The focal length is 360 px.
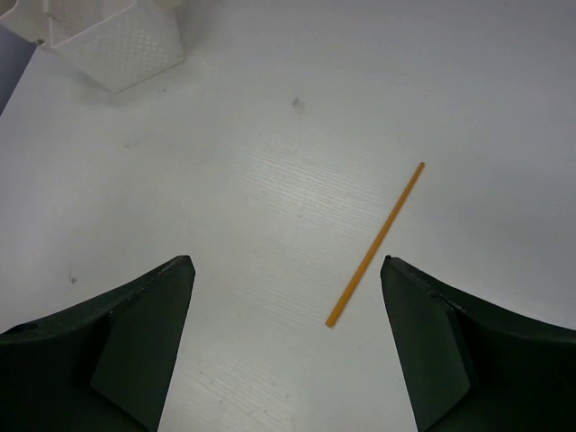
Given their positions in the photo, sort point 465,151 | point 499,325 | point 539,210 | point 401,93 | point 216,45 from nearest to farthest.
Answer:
point 499,325 → point 539,210 → point 465,151 → point 401,93 → point 216,45

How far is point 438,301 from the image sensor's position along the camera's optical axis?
0.092m

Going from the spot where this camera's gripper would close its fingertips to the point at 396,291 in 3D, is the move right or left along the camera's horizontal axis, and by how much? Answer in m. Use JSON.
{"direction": "right", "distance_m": 0.040}

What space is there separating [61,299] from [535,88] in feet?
1.914

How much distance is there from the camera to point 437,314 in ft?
0.300

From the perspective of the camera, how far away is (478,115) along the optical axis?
0.350m

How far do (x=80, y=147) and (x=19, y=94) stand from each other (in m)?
0.181

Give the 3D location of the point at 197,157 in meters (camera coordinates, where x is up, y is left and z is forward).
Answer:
(0.069, 0.107, 0.434)

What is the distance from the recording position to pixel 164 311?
4.57 inches

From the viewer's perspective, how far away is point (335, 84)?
0.404m

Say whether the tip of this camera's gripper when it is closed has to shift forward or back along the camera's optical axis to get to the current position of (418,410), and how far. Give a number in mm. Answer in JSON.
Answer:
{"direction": "back", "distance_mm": 43}

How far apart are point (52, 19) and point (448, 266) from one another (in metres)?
0.526

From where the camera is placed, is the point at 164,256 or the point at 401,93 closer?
the point at 401,93

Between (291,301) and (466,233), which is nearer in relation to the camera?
(466,233)

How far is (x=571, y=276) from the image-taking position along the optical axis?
29.8 centimetres

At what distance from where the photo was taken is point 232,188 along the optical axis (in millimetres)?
410

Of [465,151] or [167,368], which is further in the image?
[465,151]

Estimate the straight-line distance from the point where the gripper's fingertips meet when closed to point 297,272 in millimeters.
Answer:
221

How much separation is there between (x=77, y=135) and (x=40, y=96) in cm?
11.9

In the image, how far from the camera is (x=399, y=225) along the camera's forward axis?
348mm

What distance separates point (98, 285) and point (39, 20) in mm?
321

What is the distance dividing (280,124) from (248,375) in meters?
0.274

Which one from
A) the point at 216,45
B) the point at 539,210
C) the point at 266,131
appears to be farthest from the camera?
the point at 216,45

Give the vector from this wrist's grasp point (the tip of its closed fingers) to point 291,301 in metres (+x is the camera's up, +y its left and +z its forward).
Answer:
(-0.067, -0.006, 0.211)

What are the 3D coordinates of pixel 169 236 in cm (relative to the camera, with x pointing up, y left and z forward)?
(-2.6, 13.6, 41.9)

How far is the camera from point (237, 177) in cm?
41.2

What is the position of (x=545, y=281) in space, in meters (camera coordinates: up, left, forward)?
(-0.057, -0.225, 0.302)
